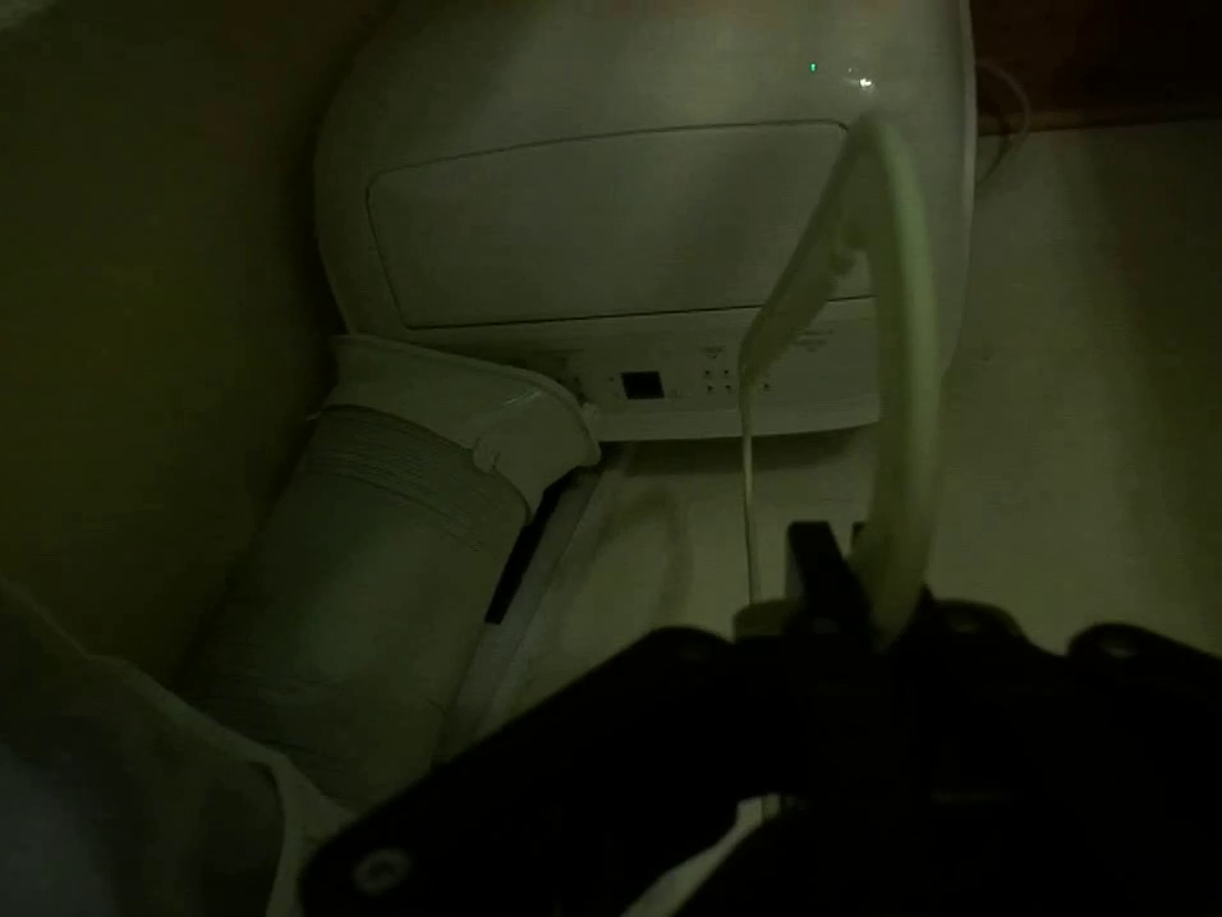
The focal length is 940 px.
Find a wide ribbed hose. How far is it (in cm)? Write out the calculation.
Pixel: (367, 551)
Edges: (253, 547), (468, 660)
Span in the image = √((468 - 253)² + (660 - 547)²) = 243 px
Physical span ≈ 14.9 cm
Distance from the camera = focal length · physical span / span in the image = 940 · 14.9 / 243 = 57.6 cm
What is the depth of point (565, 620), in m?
0.691
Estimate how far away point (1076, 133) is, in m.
1.025
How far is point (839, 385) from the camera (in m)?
0.588
